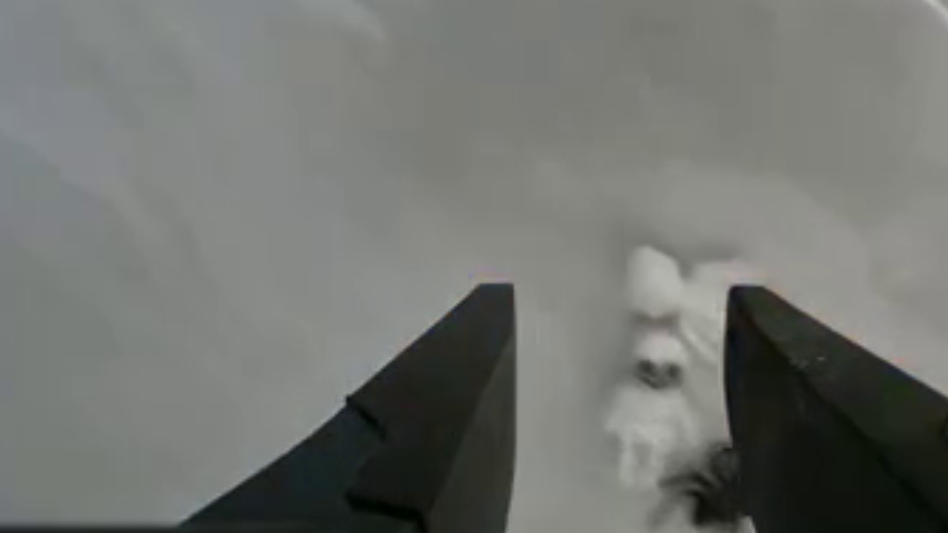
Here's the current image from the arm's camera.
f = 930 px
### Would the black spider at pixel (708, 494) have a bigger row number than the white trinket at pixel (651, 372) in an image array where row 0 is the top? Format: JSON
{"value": "yes"}

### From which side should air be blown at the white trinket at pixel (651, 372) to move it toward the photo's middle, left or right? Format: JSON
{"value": "right"}

